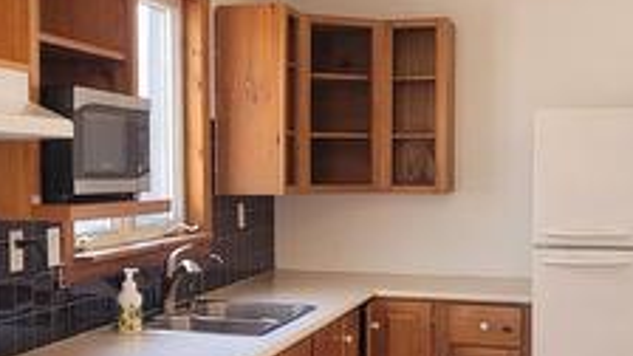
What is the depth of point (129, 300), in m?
3.299
